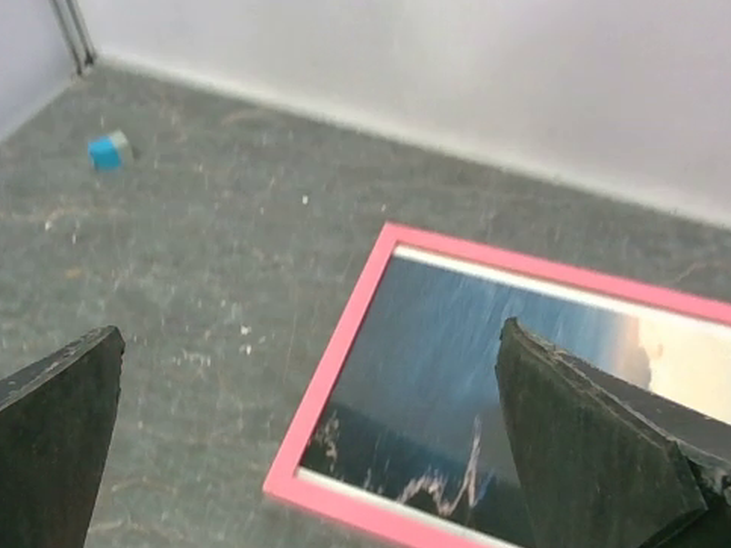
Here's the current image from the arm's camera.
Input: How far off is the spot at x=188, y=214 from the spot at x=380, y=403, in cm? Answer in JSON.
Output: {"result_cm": 35.1}
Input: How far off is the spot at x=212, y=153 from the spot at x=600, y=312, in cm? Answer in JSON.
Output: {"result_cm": 52.3}
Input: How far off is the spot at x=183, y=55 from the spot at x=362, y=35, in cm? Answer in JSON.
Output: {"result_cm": 31.8}
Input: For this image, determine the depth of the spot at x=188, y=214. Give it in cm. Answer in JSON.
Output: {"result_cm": 79.9}
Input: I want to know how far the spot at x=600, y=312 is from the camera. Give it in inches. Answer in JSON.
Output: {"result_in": 27.2}
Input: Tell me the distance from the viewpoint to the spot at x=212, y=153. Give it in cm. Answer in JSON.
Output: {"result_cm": 87.2}
